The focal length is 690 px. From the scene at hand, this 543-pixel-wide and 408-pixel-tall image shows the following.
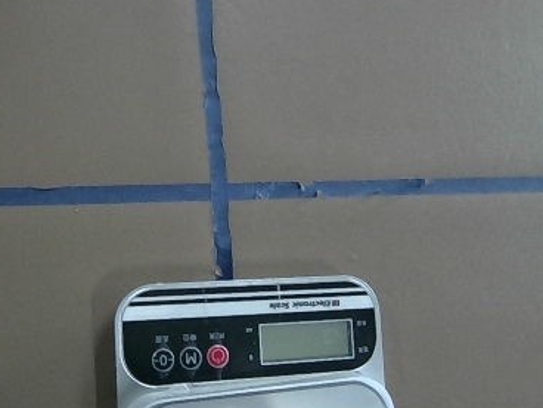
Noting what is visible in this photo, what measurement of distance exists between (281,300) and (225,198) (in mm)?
66

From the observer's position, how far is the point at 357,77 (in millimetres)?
430

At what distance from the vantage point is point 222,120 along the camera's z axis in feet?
1.297

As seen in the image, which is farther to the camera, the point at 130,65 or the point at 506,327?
the point at 506,327

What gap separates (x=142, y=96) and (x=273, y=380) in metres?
0.171

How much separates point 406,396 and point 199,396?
141mm

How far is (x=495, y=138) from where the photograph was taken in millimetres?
460

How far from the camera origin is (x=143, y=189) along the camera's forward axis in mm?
374

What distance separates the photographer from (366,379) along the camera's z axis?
1.205 feet

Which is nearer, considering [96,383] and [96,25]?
[96,383]

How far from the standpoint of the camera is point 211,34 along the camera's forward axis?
0.400 meters

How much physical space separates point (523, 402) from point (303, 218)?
0.183m

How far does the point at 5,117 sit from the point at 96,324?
120 mm

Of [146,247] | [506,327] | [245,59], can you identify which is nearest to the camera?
[146,247]

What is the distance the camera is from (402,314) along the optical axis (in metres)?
0.420

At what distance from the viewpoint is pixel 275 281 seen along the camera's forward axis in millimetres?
372

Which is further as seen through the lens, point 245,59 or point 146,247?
point 245,59

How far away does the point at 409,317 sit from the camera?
421mm

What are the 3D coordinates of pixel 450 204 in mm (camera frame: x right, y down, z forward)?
(110, 1, 442)

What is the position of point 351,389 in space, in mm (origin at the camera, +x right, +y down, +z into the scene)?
(42, 97, 364)

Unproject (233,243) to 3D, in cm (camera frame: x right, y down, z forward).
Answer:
(-2.1, 2.2, 38.8)

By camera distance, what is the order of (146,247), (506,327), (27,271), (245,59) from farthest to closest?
(506,327)
(245,59)
(146,247)
(27,271)
